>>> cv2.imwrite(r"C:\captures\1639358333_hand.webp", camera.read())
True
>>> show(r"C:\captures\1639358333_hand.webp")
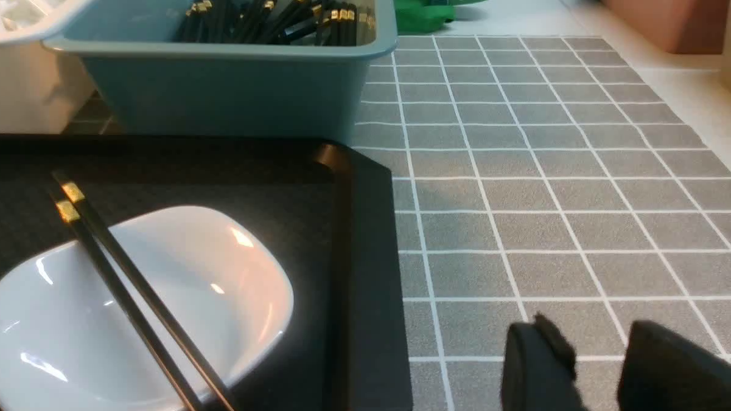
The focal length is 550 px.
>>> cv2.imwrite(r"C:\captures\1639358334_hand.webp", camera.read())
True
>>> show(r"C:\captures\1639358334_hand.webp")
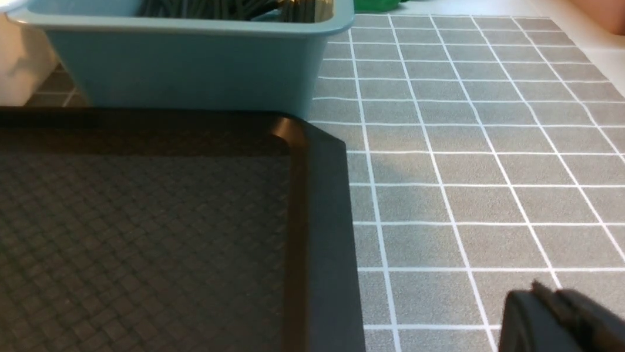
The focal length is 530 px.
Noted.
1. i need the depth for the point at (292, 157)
38.9 centimeters
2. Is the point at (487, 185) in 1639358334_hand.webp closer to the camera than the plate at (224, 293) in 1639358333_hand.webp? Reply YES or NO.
NO
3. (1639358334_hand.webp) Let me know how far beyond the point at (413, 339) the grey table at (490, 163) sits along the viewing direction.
12.1 centimeters
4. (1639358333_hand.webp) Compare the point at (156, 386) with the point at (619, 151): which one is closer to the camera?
the point at (156, 386)
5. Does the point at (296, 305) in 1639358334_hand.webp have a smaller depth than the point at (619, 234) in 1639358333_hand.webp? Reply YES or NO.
YES
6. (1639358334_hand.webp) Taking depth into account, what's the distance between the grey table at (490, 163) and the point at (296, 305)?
20.0 centimeters
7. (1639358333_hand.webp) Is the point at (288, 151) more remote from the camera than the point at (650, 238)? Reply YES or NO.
YES
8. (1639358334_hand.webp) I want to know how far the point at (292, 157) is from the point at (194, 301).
13.8 centimeters
